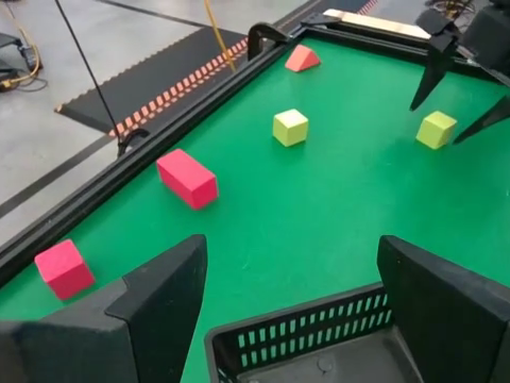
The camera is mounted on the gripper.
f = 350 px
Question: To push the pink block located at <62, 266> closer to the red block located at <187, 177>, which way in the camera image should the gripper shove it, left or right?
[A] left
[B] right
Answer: B

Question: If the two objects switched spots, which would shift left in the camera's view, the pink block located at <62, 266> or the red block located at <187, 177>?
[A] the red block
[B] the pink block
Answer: A

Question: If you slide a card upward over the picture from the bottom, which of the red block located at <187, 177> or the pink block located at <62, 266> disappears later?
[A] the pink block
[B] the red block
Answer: B

